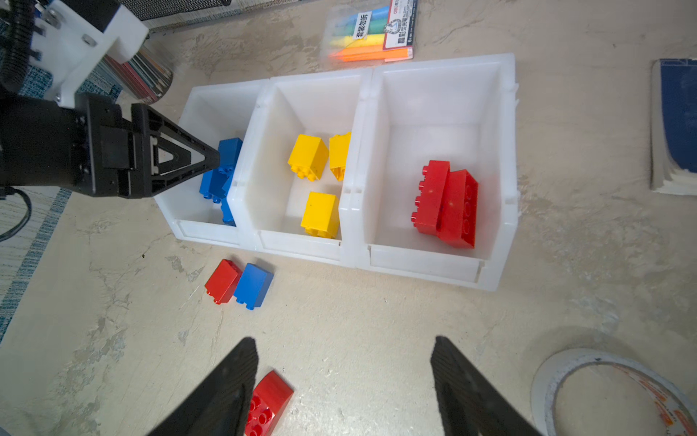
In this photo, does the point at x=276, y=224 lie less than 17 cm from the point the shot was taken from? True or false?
False
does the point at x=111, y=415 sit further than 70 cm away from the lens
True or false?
False
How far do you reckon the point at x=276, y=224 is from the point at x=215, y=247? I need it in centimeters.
10.4
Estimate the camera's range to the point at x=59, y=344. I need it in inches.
14.4
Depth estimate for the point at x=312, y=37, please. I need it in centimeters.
40.6
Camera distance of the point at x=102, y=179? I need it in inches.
6.9
